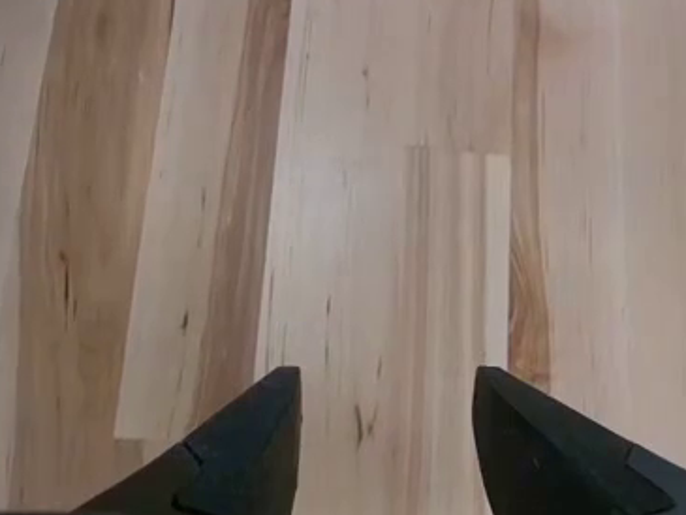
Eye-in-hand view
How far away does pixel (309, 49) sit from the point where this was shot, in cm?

23.7 cm, roughly.

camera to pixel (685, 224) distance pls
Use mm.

232 mm or so.

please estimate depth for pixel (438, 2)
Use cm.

Close to 24.7 cm.

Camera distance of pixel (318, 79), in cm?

I'd estimate 23.5 cm.

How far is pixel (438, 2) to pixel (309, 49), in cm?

Looks like 5.6 cm.

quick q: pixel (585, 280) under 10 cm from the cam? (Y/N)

N

